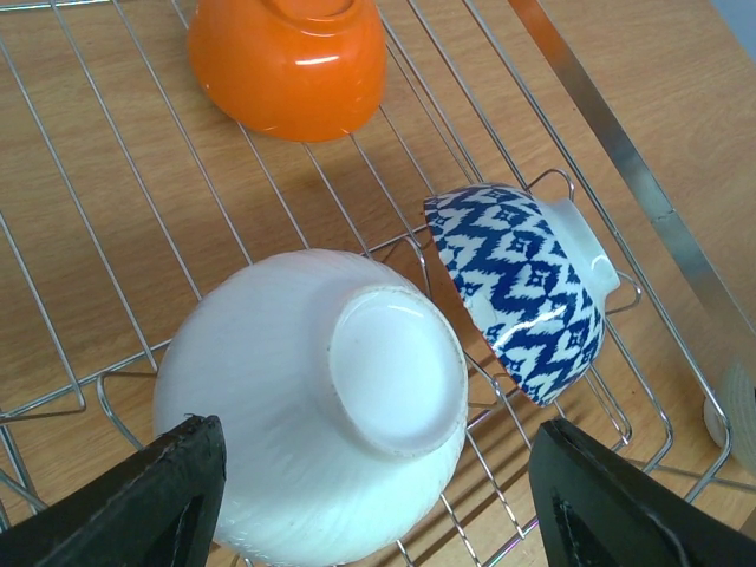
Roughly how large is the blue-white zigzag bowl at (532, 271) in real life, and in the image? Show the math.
Real size ~ 9.2 cm
Edge pixels: (477, 184), (587, 366)
Size in pixels = sqrt((587 - 477)**2 + (366 - 184)**2) = 213 px
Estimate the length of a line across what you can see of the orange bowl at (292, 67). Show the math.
Real size ~ 10.7 cm
Edge pixels: (194, 70), (385, 70)
Size in pixels = 385 - 194 = 191 px
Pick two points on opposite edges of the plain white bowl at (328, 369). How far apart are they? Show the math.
Real size ~ 10.1 cm
Edge pixels: (241, 270), (394, 539)
Size in pixels = sqrt((394 - 241)**2 + (539 - 270)**2) = 309 px
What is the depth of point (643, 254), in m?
0.37
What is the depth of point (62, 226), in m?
0.23
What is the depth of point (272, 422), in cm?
12.8
